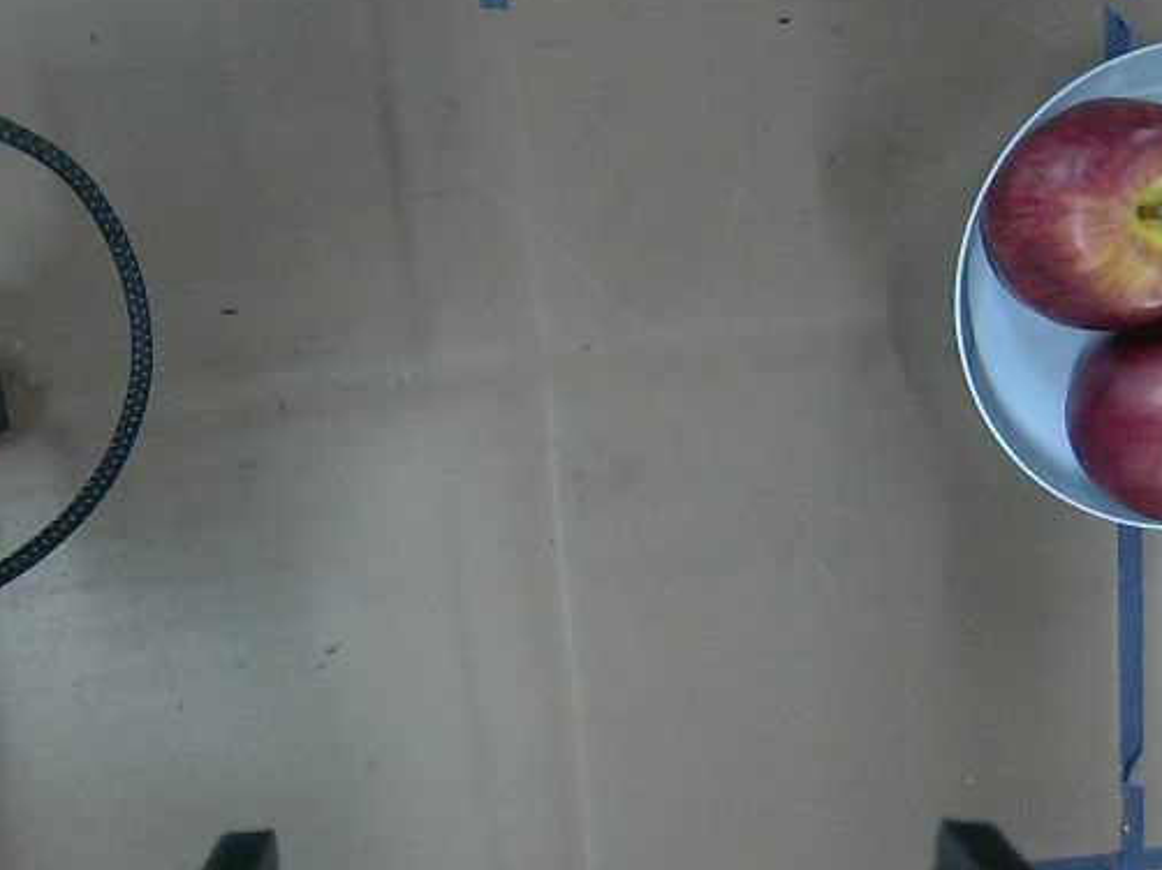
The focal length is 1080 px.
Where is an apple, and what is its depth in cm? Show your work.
Pixel: (1114, 200)
Edge pixels: (1091, 329), (1132, 99)
Size in the image = √((1132 − 1091)² + (329 − 99)²) = 234 px
True size ≈ 7.7 cm
Distance = focal length × true size / size in the image = 1080 × 7.7 / 234 = 35.5 cm
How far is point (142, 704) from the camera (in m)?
0.445
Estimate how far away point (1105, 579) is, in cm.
44.3
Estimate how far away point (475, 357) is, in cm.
42.6
